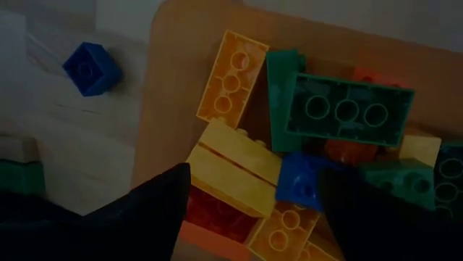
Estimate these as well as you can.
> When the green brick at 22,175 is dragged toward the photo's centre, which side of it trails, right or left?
left
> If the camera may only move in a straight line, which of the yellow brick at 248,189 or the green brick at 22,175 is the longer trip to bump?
the green brick
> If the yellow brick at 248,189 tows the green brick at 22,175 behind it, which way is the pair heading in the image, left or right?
right
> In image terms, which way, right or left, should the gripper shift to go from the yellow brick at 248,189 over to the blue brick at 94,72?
left
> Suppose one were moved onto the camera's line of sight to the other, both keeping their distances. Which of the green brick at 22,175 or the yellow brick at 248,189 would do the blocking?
the yellow brick
